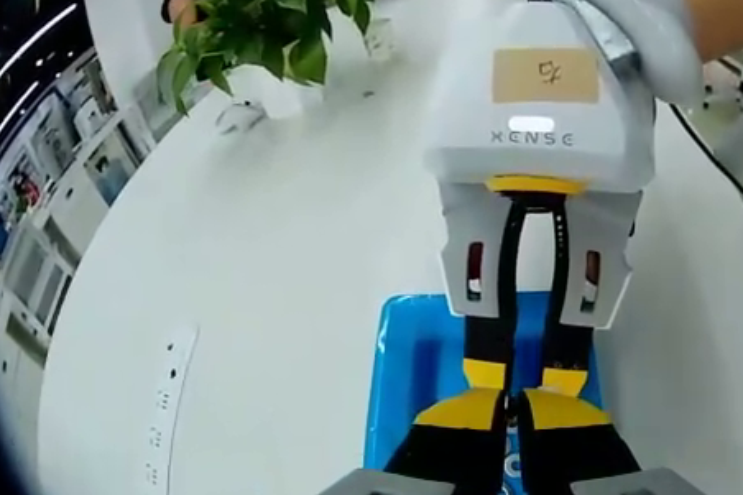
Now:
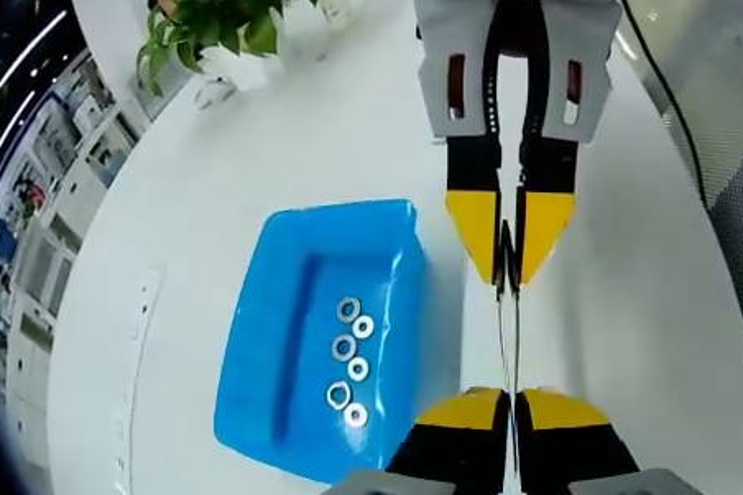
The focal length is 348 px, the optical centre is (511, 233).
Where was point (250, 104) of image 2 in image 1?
[286, 137]
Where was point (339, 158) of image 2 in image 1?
[428, 218]
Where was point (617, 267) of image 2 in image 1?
[731, 337]
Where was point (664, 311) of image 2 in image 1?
out of view
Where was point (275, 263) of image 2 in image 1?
[395, 351]
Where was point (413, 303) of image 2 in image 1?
hidden
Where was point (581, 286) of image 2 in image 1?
[708, 358]
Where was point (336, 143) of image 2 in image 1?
[418, 199]
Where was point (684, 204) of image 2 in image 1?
out of view
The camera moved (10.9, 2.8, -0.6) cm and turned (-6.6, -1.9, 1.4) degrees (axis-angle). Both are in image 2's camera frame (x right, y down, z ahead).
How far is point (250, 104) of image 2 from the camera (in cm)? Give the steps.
In image 1: (286, 137)
Lens distortion: too large to triangulate
Depth by eye ~ 43.6 cm
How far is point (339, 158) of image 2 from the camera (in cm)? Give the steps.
In image 1: (428, 218)
Lens distortion: too large to triangulate
Depth by eye ~ 32.0 cm
